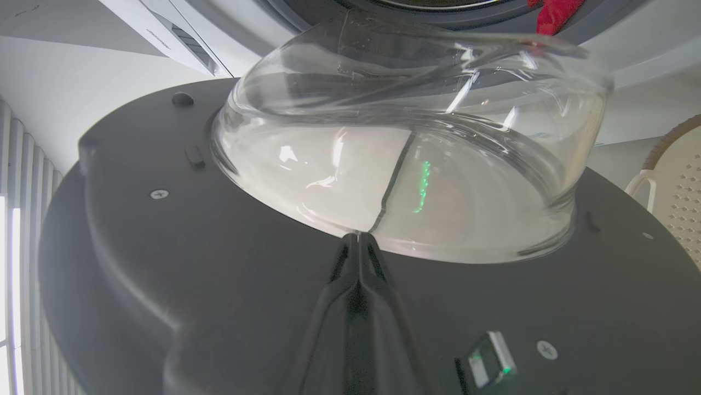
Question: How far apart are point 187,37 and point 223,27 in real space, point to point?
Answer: about 0.068 m

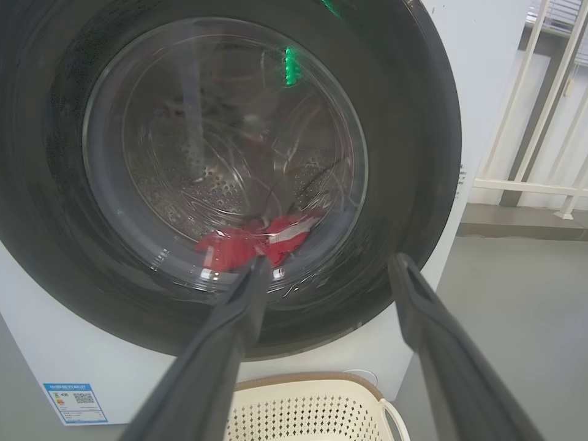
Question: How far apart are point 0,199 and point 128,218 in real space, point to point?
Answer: about 0.114 m

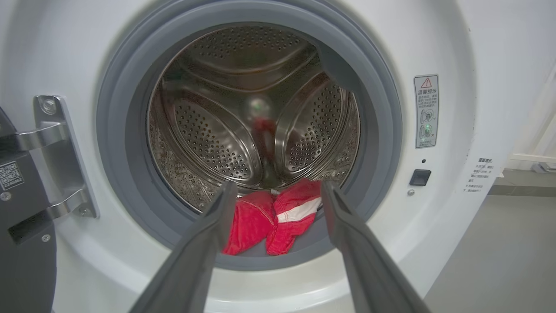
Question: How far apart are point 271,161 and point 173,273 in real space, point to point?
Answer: about 0.570 m

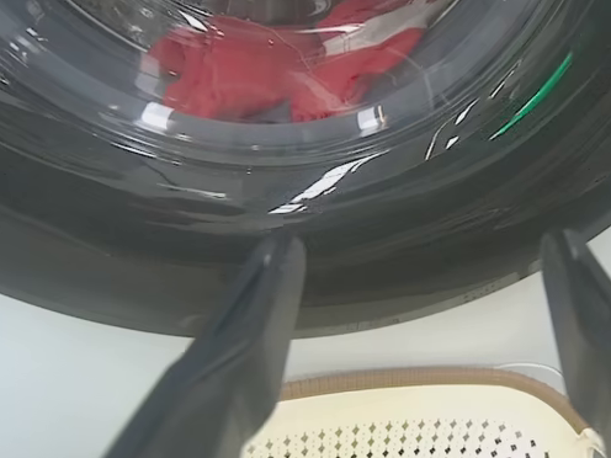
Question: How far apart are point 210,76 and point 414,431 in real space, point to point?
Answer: about 0.299 m

